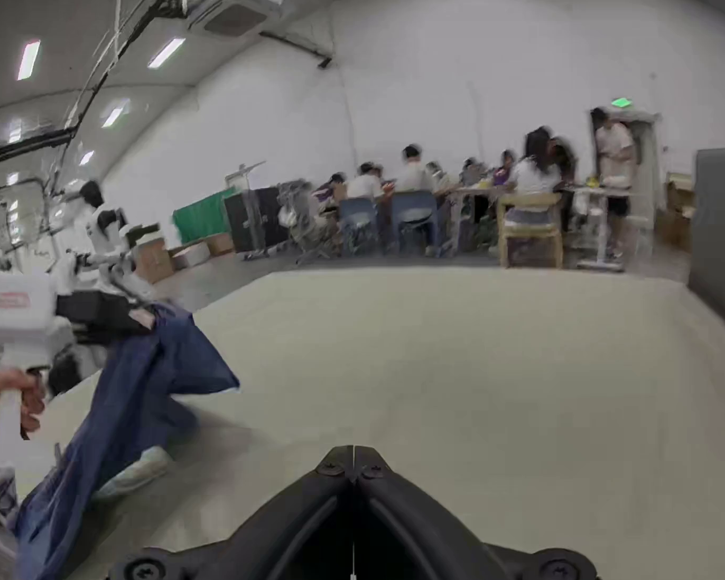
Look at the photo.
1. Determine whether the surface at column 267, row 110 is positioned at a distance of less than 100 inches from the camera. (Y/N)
N
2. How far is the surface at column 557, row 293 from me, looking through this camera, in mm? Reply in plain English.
The distance from the camera to the surface at column 557, row 293 is 815 millimeters.
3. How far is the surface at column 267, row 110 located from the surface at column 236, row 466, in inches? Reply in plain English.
The Euclidean distance from the surface at column 267, row 110 to the surface at column 236, row 466 measures 295.9 inches.
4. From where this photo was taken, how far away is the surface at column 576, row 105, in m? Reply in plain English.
Measured from the camera, the surface at column 576, row 105 is 3.862 meters away.
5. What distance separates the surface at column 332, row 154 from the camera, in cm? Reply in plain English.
From the lens, the surface at column 332, row 154 is about 595.8 centimeters away.
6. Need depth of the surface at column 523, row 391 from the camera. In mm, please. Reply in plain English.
From where the picture was taken, the surface at column 523, row 391 is about 457 millimeters away.
